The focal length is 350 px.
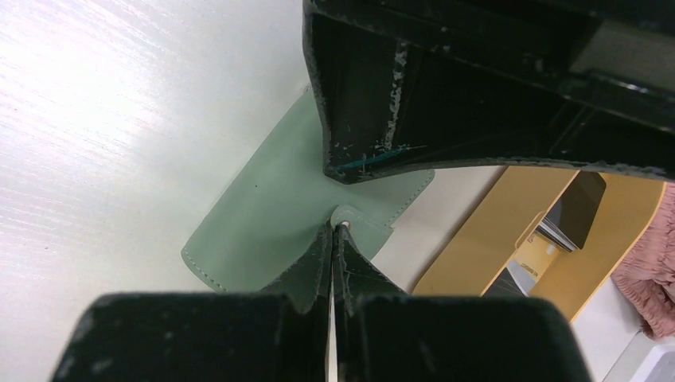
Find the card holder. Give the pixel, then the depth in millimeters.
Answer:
[263, 216], 145 millimeters

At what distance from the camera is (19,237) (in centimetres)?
12.7

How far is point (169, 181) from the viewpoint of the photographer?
14.1cm

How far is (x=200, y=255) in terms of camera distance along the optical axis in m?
0.145

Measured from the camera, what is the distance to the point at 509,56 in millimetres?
58

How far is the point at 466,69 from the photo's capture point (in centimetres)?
7.8

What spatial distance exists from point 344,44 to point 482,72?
0.033 metres

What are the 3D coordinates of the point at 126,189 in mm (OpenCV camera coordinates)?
(-83, -1, 135)

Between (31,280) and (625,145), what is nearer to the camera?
(625,145)

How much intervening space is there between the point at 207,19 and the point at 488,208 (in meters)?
0.175

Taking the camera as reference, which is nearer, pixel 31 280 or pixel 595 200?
pixel 31 280

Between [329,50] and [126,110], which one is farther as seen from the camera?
[126,110]

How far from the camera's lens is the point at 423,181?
0.546ft

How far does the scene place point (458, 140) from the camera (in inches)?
3.77

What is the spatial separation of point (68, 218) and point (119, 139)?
0.120 ft

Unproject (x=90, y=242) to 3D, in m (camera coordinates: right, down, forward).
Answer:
(-0.098, 0.020, 0.136)

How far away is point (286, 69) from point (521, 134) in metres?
0.098

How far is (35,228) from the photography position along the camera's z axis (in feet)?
0.419
